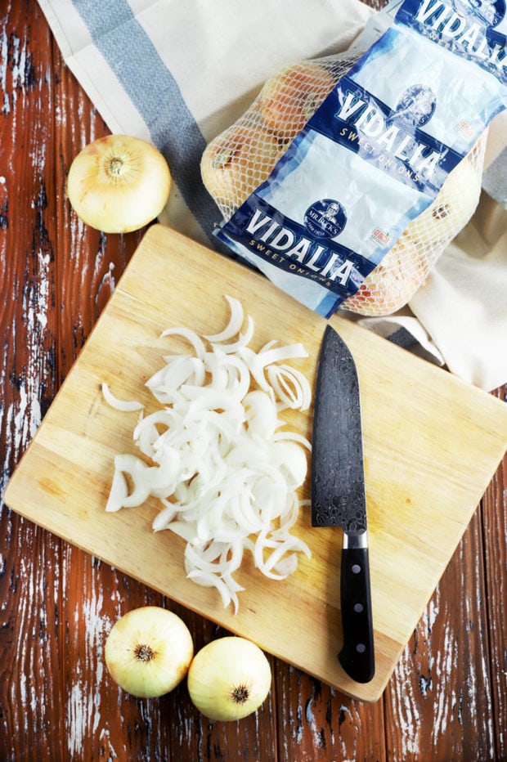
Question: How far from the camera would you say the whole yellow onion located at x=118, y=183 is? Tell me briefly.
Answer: Maybe 86.5 cm.

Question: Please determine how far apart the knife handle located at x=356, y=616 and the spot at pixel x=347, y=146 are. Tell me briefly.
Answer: That's roughly 38.4 cm.

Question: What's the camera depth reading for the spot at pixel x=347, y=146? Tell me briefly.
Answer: Somewhere near 80.7 cm.

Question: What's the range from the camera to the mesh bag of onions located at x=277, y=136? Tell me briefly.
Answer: About 85.5 cm.

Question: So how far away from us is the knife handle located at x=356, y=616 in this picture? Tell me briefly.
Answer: The depth is 84.3 cm.

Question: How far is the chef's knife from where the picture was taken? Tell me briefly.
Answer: About 85.5 cm from the camera.

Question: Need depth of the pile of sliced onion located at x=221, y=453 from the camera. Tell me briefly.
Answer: Looks like 86.1 cm.

